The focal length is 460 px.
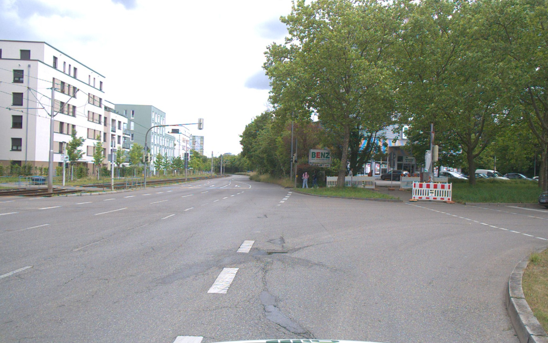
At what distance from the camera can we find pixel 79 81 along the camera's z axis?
7455 cm

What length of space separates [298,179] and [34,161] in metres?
38.6

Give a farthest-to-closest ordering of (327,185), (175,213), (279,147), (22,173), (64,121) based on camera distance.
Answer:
1. (64,121)
2. (22,173)
3. (279,147)
4. (327,185)
5. (175,213)

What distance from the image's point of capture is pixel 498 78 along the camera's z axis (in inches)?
1026

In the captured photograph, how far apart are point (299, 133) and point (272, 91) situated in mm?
12876

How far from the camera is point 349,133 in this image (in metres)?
36.9

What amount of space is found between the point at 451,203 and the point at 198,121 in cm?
2545

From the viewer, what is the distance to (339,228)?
1278 cm

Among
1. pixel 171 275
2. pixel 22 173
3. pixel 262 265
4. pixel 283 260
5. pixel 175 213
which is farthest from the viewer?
pixel 22 173

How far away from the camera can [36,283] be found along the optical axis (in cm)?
612

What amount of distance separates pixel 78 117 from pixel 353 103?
55.4 meters

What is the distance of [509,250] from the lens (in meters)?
9.43

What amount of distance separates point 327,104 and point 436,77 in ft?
32.2

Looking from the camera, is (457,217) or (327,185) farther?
(327,185)

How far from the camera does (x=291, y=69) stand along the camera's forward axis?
103 ft

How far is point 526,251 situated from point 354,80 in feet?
93.9

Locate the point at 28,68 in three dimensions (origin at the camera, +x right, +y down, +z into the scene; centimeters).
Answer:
(-3325, -1270, 6125)

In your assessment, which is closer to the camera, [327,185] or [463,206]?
[463,206]

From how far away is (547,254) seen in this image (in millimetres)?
8330

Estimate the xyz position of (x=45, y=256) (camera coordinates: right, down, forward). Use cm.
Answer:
(-407, 146, 805)

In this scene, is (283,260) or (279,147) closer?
(283,260)

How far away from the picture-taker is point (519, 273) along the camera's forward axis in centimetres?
650

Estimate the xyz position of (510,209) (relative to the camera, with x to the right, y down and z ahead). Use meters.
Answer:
(10.74, 1.81, 21.37)
